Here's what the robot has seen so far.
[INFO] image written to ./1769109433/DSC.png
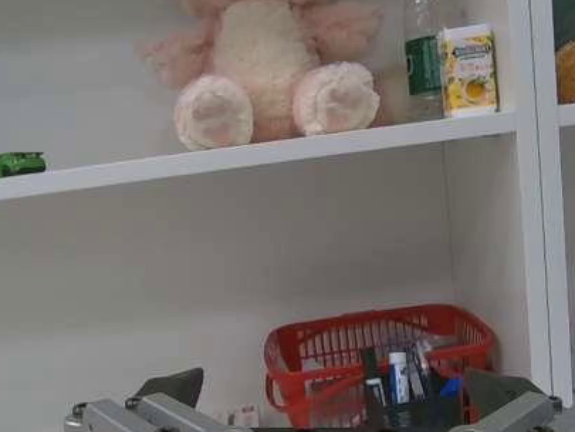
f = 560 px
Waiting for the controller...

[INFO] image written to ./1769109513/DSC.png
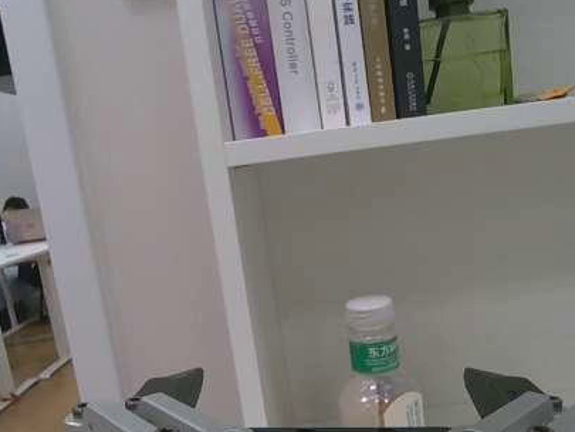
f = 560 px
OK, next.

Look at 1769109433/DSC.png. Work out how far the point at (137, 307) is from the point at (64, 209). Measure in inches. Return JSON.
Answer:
{"answer_in": 6.1}
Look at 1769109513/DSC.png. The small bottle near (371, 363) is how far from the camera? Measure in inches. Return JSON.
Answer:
{"answer_in": 17.5}
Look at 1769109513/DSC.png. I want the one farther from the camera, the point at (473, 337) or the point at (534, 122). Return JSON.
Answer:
{"answer": "point at (473, 337)"}
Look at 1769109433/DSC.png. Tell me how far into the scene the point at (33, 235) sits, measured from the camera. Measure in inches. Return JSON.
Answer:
{"answer_in": 28.7}
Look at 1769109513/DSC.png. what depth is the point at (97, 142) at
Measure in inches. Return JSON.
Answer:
{"answer_in": 26.1}
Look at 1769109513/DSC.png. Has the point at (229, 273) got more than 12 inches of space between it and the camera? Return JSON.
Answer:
{"answer": true}
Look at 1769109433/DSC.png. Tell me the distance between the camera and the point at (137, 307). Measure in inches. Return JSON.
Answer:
{"answer_in": 29.1}
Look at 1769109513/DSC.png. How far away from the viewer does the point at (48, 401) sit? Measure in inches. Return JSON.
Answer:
{"answer_in": 108.9}
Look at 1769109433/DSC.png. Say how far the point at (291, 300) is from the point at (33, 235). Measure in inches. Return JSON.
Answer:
{"answer_in": 13.6}
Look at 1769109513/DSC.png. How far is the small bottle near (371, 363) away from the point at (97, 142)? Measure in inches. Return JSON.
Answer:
{"answer_in": 16.4}
